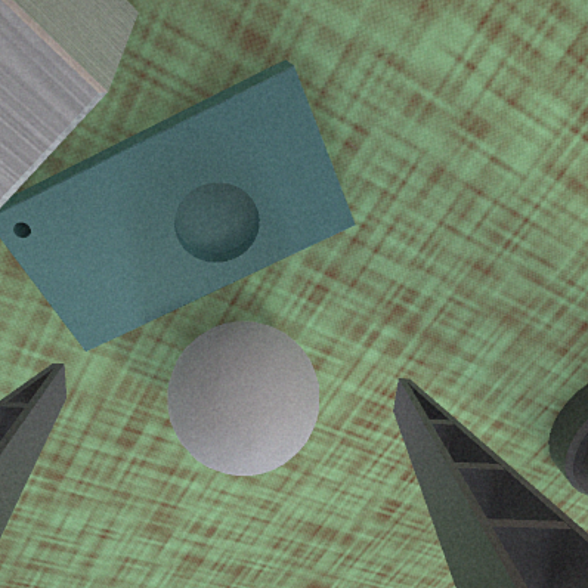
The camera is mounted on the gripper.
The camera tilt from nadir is 31 deg.
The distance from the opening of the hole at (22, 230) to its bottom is 1.1 centimeters.
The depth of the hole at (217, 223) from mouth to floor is 0.9 centimeters.
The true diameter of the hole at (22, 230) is 0.7 centimeters.
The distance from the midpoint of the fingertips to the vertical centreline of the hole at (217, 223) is 0.8 centimeters.
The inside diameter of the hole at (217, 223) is 3.4 centimeters.
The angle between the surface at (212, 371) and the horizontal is 64 deg.
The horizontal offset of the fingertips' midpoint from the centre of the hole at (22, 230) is 7.1 centimeters.
